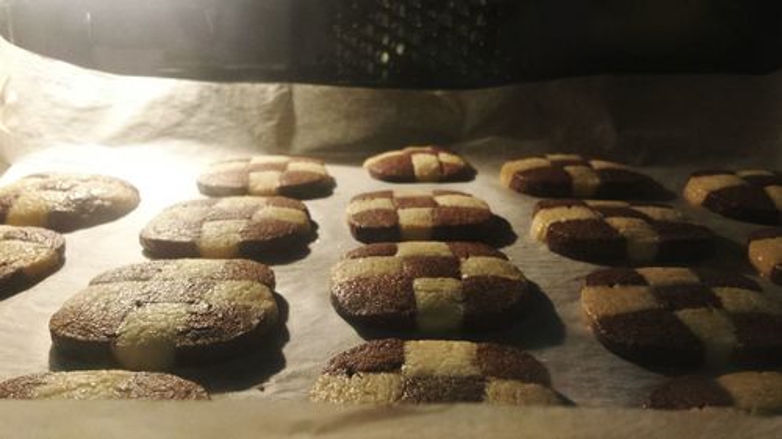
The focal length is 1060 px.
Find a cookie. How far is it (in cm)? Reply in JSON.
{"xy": [432, 374], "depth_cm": 22.7}
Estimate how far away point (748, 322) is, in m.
0.25
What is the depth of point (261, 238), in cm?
29.2
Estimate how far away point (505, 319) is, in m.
0.26
